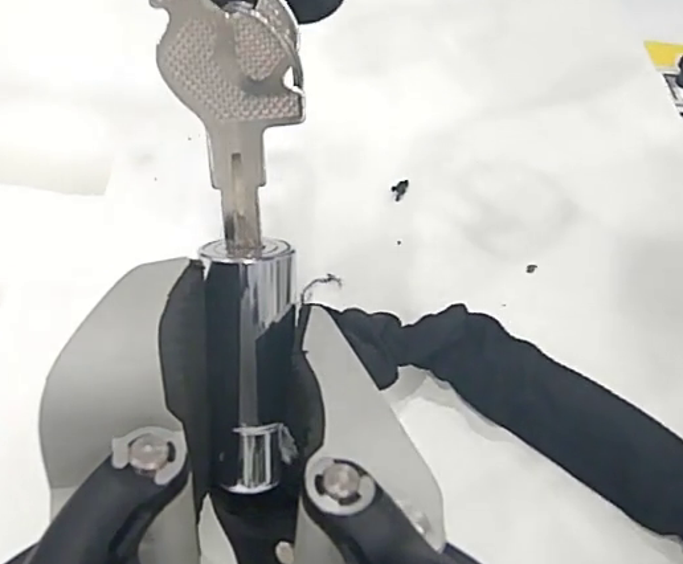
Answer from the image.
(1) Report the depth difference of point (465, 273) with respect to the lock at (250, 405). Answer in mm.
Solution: about 190 mm
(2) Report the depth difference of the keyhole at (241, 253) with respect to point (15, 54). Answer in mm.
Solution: about -227 mm
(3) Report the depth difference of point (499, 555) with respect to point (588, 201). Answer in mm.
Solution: about -135 mm
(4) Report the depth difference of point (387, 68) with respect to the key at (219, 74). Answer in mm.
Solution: about 297 mm
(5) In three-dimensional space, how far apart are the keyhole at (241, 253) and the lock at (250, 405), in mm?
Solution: about 28 mm
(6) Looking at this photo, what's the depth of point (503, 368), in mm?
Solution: about 252 mm
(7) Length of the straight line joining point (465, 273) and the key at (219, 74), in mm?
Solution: about 219 mm
